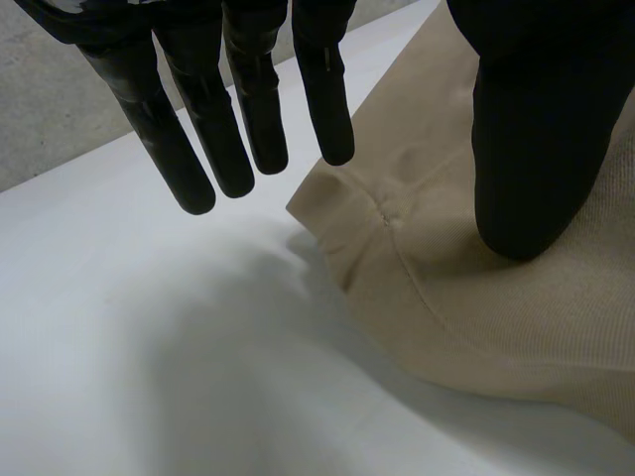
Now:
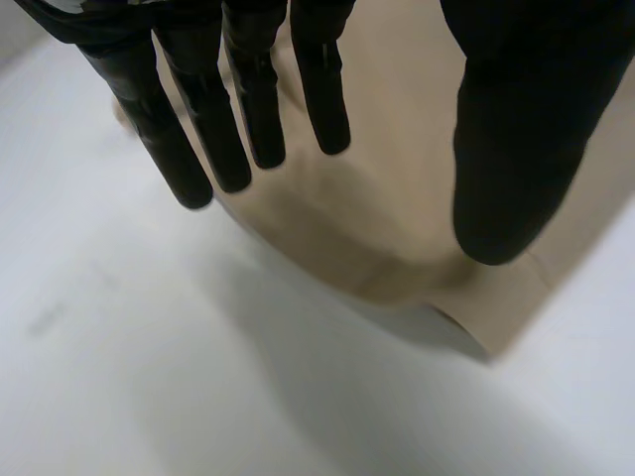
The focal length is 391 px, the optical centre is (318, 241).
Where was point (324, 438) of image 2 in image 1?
out of view
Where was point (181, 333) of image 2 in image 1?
out of view
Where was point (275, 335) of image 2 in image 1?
out of view
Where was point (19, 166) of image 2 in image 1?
[72, 292]
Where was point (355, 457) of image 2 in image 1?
out of view
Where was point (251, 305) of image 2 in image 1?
out of view
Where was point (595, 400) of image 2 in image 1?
out of view
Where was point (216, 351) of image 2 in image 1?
out of view
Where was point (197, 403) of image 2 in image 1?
out of view
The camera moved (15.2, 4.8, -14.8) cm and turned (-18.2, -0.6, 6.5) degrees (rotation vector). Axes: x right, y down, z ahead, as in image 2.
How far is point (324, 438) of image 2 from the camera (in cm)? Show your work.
Match in image 1: out of view, so can't triangulate
Depth by eye ≈ 15.4 cm
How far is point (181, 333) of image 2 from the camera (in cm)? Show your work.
Match in image 1: out of view, so can't triangulate
Depth by eye ≈ 20.4 cm
